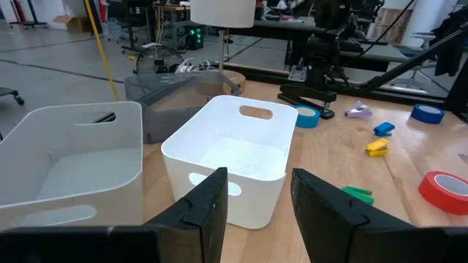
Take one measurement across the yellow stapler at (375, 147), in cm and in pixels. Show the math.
Real span ~ 3.5 cm
Endpoints: (366, 147), (387, 147)
Span in the image = 387 - 366 = 21 px
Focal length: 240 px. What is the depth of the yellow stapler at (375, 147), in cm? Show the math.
Depth = focal length * real span / span in the image = 240 * 3.5 / 21 = 40.0 cm
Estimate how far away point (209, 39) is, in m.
4.354
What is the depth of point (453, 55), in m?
0.603
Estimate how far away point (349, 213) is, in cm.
6.4
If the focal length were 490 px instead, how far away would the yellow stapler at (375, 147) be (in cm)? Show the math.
Depth = focal length * real span / span in the image = 490 * 3.5 / 21 = 81.7 cm
